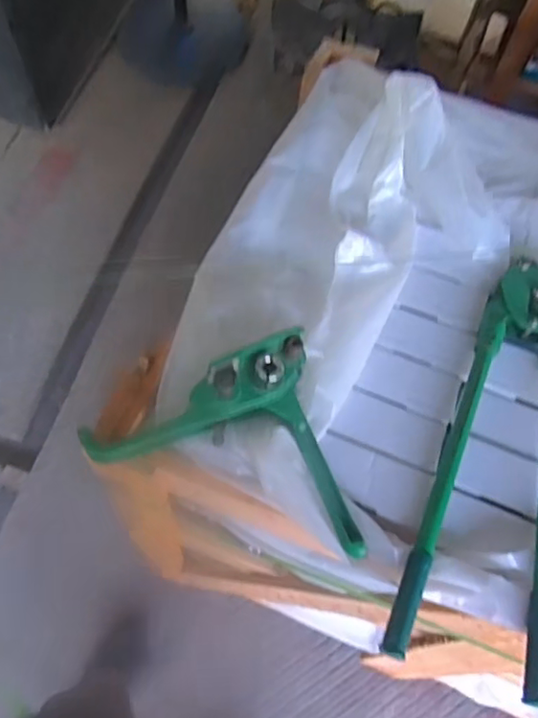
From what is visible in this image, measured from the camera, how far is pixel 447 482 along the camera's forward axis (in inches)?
24.83

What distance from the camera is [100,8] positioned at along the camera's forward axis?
1.980 meters

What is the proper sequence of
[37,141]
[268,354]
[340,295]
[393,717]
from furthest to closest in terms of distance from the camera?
[37,141] > [393,717] > [340,295] > [268,354]

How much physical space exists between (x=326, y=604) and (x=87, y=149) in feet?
5.195

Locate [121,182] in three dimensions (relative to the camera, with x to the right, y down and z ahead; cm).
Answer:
(-45.7, -52.2, 188.0)

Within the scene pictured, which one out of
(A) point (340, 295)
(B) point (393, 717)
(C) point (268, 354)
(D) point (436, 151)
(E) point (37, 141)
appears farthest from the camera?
(E) point (37, 141)

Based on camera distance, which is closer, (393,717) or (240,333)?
(240,333)

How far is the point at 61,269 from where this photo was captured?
1.718 m

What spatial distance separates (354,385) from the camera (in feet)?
2.288

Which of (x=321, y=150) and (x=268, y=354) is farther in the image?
(x=321, y=150)

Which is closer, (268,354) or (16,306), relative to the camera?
(268,354)

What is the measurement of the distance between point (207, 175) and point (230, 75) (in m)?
0.363

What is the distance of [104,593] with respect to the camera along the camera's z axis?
154.1 centimetres

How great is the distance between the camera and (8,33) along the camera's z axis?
5.267 ft

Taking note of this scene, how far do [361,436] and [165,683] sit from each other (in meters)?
0.878

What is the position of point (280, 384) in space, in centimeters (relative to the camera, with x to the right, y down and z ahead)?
(1.1, 3.3, 65.0)

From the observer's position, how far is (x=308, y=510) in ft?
2.036

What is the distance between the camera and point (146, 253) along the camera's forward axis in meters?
1.775

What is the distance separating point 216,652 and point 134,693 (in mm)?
195

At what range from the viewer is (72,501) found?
1517 millimetres

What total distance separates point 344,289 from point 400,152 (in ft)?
0.721

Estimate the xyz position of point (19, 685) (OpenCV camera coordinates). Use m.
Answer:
(-0.650, 0.852, 1.417)

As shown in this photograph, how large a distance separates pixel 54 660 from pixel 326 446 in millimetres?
1247
